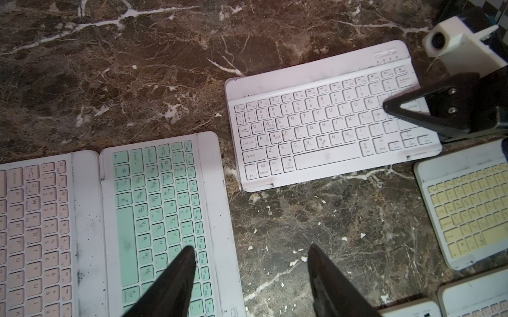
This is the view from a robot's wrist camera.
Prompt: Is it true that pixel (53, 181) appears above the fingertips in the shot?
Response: yes

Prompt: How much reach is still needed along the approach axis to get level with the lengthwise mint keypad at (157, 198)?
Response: 4.5 in

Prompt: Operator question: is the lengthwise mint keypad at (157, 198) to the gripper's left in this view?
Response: yes

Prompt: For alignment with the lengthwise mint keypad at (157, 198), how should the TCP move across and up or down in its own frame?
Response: left: 4.6 in, down: 2.4 in

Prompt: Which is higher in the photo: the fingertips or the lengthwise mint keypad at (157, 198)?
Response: the lengthwise mint keypad at (157, 198)

